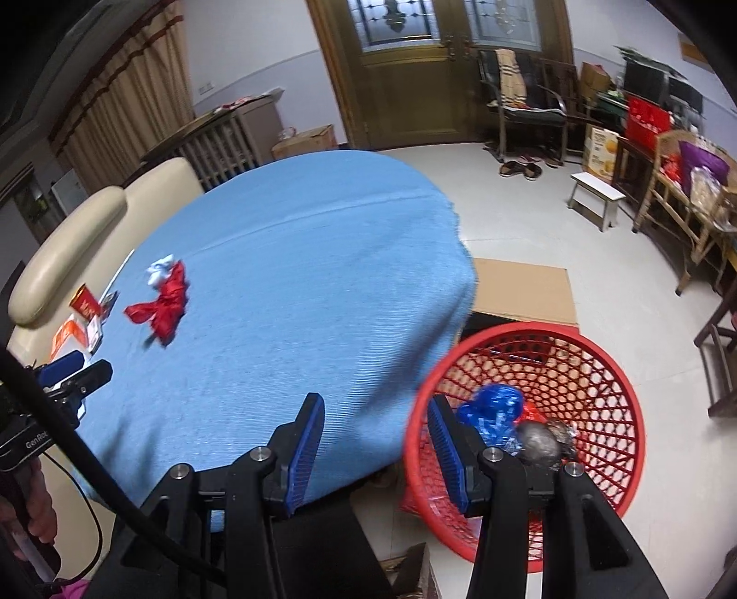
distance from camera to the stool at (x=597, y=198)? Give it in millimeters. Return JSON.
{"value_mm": 1020}
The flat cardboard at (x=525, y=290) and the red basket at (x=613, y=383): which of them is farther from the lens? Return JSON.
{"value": "flat cardboard"}
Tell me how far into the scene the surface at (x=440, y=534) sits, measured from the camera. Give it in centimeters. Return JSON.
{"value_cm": 16.2}
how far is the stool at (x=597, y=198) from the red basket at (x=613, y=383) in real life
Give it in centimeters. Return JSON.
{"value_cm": 142.8}
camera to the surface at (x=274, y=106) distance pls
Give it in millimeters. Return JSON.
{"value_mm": 1813}
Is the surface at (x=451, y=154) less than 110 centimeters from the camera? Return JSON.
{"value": false}
